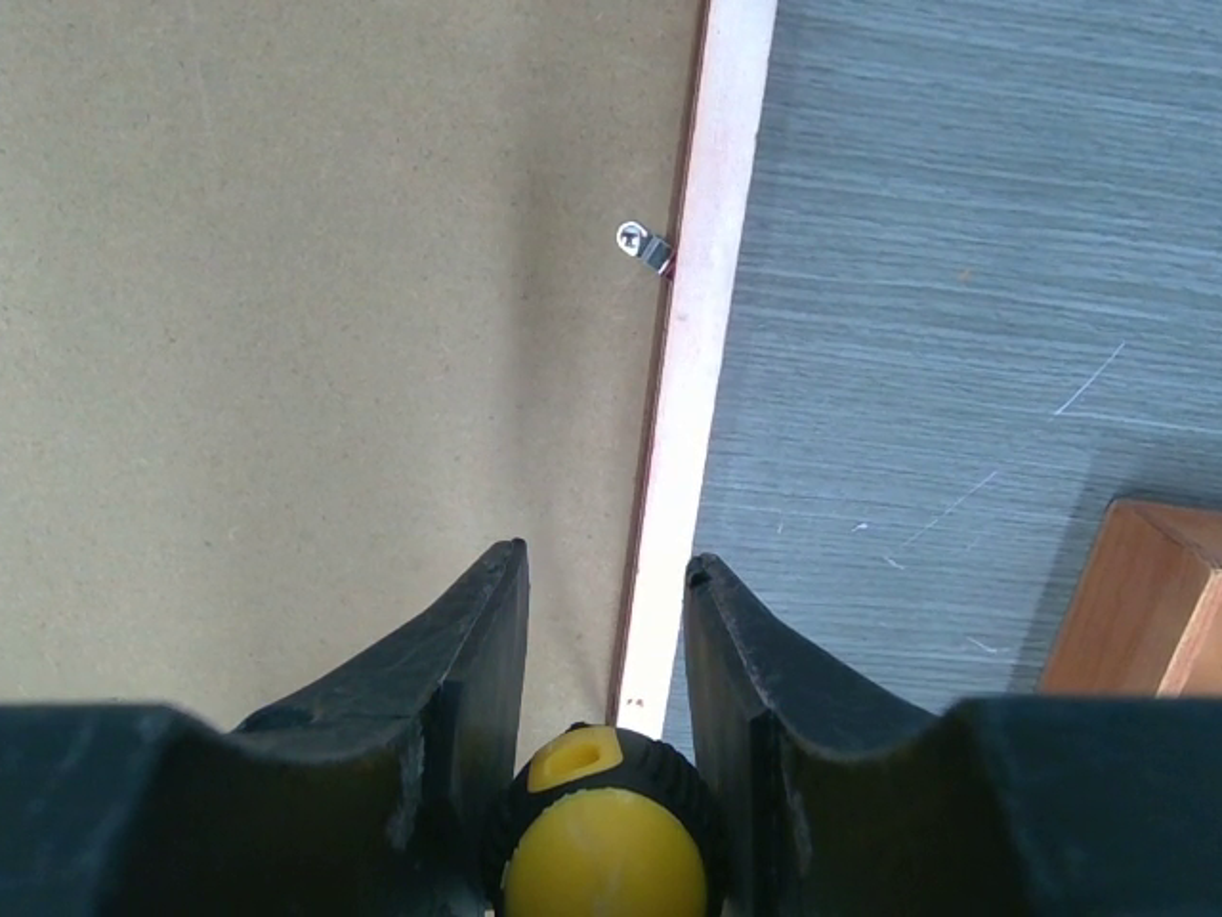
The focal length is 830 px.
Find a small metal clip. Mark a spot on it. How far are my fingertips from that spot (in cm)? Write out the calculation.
Where the fingertips would meet: at (605, 569), depth ≈ 14.9 cm
Small metal clip: at (640, 243), depth ≈ 22.2 cm
Forward = object depth − fingertip depth = 22.2 − 14.9 = 7.3 cm
Right of the fingertips ≈ 0.8 cm
Down from the fingertips ≈ -7.9 cm
Distance = √(forward² + right² + down²) = √(7.3² + 0.8² + (-7.9)²) = 10.8 cm
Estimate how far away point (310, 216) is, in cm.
21.4
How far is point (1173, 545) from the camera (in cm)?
23.6
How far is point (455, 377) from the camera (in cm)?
23.2
